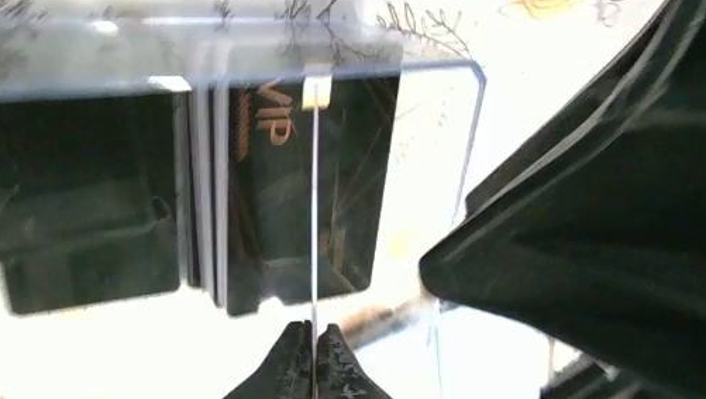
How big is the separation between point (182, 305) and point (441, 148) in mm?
116

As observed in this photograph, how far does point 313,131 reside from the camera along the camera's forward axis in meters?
0.183

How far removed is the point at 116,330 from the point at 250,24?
0.113 metres

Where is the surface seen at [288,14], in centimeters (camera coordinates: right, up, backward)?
(-2.0, 5.6, -19.0)

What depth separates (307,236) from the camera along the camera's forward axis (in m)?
0.197

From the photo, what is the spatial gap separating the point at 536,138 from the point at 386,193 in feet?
0.253

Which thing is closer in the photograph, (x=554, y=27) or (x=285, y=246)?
(x=285, y=246)

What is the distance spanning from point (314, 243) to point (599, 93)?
0.095 m

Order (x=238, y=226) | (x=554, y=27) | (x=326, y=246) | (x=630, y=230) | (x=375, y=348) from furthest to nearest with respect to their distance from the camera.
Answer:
(x=375, y=348) → (x=554, y=27) → (x=326, y=246) → (x=238, y=226) → (x=630, y=230)

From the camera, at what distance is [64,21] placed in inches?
6.35

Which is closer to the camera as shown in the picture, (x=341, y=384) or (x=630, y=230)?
(x=341, y=384)

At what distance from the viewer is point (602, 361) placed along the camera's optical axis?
13.7cm

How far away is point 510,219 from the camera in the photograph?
0.142 m

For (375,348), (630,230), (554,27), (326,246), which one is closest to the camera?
(630,230)

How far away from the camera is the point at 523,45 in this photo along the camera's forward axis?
9.47 inches

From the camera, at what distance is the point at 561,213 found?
134 mm

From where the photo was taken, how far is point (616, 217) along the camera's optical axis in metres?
0.127

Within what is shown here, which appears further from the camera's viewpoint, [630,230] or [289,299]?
[289,299]

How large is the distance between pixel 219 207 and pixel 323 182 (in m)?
0.033

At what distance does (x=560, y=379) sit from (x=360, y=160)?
24.3 centimetres

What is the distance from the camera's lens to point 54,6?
0.521 feet

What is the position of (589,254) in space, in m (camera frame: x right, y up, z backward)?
(0.052, -0.012, -0.134)

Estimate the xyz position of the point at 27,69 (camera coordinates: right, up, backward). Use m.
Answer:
(-0.087, 0.034, -0.160)
